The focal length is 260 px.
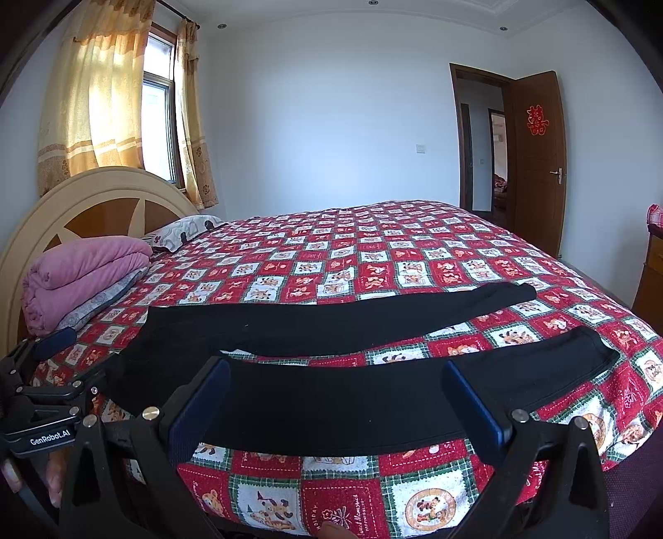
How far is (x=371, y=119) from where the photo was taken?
2.049 m

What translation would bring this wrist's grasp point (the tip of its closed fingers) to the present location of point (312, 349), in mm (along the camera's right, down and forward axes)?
(-35, 65, 264)

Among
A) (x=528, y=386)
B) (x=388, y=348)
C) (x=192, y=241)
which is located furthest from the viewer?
(x=192, y=241)

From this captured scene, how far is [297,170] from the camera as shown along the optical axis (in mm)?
2270

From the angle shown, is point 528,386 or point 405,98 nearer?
point 528,386

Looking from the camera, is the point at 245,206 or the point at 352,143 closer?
the point at 352,143

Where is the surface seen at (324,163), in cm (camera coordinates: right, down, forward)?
(-9.3, -116.6, 224.7)

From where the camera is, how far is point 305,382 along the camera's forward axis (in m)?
0.324

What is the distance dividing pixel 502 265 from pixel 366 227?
0.600 metres

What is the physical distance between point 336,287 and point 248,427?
1.256 feet

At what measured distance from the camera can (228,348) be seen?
0.395 metres

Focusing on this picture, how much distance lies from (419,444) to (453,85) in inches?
116.65

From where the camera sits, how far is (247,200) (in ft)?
7.861

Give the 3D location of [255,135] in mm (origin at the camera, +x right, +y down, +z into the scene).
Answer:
(-771, -1470, 2111)

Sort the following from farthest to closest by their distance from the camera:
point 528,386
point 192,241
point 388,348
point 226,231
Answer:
point 226,231 → point 192,241 → point 388,348 → point 528,386

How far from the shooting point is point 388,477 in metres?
0.204

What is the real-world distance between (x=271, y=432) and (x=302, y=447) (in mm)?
44

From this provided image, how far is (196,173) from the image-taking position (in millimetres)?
1661

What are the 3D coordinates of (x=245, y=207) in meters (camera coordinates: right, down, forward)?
(-0.903, -0.804, 2.425)

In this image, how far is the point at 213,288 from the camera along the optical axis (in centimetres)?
64.8

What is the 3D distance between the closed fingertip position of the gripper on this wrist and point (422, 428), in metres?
0.186

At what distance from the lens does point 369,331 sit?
41.5 cm

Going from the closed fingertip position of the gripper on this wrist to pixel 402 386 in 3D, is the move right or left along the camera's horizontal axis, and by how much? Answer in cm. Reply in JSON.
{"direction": "right", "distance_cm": 8.4}

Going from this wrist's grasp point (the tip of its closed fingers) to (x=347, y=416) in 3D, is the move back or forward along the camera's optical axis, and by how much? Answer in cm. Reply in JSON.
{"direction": "forward", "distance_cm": 14.1}

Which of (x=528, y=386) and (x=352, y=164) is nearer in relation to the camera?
(x=528, y=386)

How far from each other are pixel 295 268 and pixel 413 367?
487 millimetres

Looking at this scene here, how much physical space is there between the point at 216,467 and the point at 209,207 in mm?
2071
